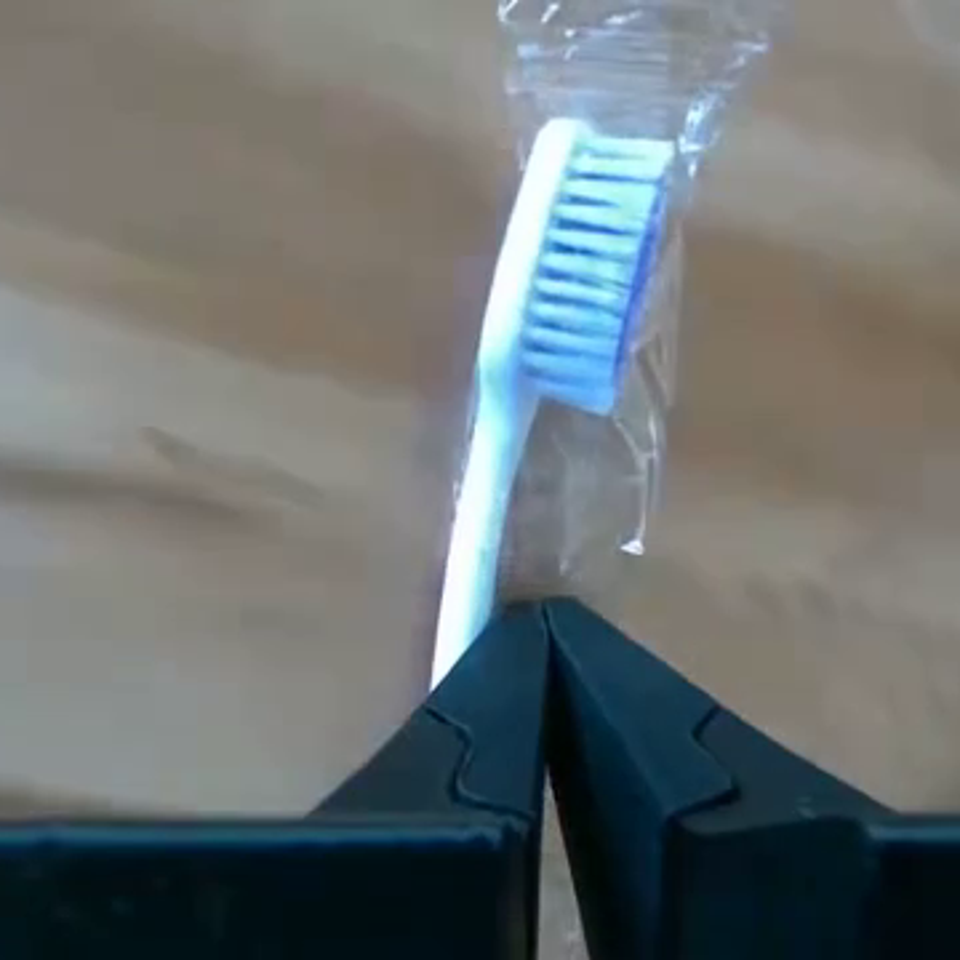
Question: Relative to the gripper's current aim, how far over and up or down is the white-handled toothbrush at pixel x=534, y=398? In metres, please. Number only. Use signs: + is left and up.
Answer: (0.003, 0.029)

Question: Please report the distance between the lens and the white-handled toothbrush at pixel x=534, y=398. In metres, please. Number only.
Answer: 0.100

